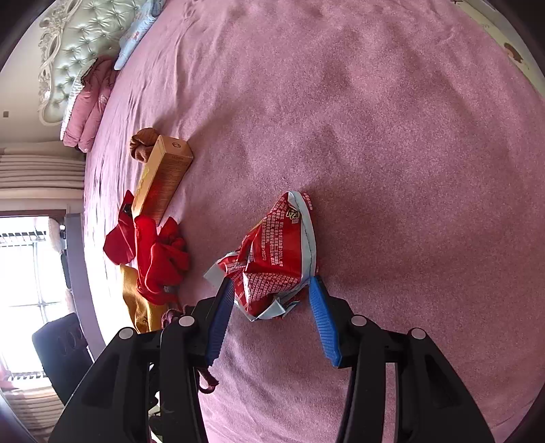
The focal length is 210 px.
nearest pick (the pink bedspread at 388,109, the red cloth at 161,259)	the pink bedspread
the red snack wrapper at 273,263 real width	4.9cm
lens-to-red snack wrapper at 273,263 distance	12.3cm
d(the pink bedspread at 388,109, the red cloth at 161,259)	22.3cm
